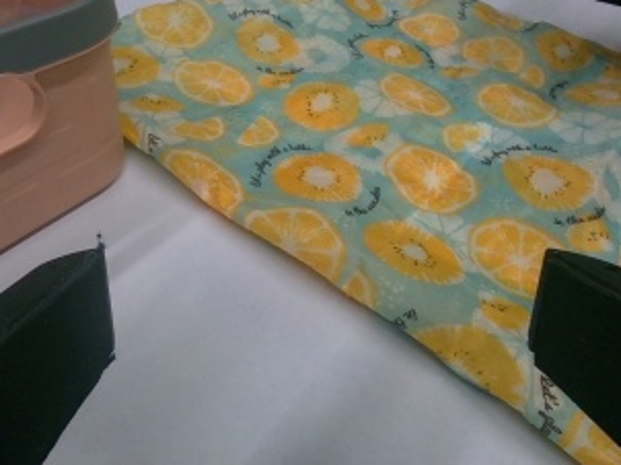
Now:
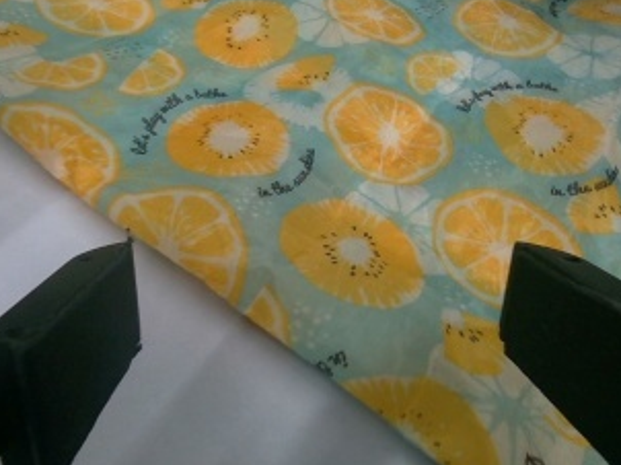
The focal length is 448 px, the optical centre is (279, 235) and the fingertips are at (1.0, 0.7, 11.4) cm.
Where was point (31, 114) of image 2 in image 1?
[185, 155]
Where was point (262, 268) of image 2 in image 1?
[356, 256]
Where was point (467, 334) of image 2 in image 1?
[497, 306]
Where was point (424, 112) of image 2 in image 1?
[457, 165]
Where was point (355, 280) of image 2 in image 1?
[418, 267]
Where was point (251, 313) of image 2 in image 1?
[347, 288]
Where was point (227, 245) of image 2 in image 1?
[331, 242]
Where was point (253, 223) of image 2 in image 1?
[345, 230]
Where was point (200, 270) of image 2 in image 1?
[311, 259]
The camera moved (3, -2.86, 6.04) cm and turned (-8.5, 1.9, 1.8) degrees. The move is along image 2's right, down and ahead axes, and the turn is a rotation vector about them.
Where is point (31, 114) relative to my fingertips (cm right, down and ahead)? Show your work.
Same point in image 1: (185, 155)
Lens distortion: small
With the camera's turn undone = (185, 155) rotated by (8.5, -1.9, -1.8) degrees = (162, 87)
Disparity in x = 162 - 31 = 131 px
Pixels from centre = 162 - 279 = -117 px
Depth = (focal length * move right - pixels from centre * move ahead) / disparity = (448 * 3 - (-117) * 6.04) / 131 = (1344 - (-706.68)) / 131 = 2050.68 / 131 = 15.7 cm
Right of the camera = (x - centre x) * depth / focal length = (31 - 279) * 15.7 / 448 = -8.7 cm
Down from the camera = (y - centre y) * depth / focal length = (114 - 235) * 15.7 / 448 = -4.2 cm
From the fingertips = (right, down, depth) - fingertips = (-8.7, -4.2, 15.7) - (1.0, 0.7, 11.4) = (-9.7, -4.9, 4.3) cm
Between the fingers? no
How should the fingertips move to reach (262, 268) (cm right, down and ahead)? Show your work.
Same point in image 1: (356, 256)
Lens distortion: small
With the camera's turn undone = (356, 256) rotated by (8.5, -1.9, -1.8) degrees = (341, 187)
Disparity in y = 187 - 268 = -81 px
Pixels from centre = 187 - 235 = -48 px
Depth = (focal length * move down - pixels from centre * move ahead) / disparity = (448 * (-2.86) - (-48) * 6.04) / (-81) = (-1281.28 - (-289.92)) / (-81) = -991.36 / (-81) = 12.2 cm
Right of the camera = (x - centre x) * depth / focal length = (262 - 279) * 12.2 / 448 = -0.5 cm
Down from the camera = (y - centre y) * depth / focal length = (268 - 235) * 12.2 / 448 = 0.9 cm
From the fingertips = (right, down, depth) - fingertips = (-0.5, 0.9, 12.2) - (1.0, 0.7, 11.4) = (-1.5, 0.2, 0.8) cm
Between the fingers? maybe
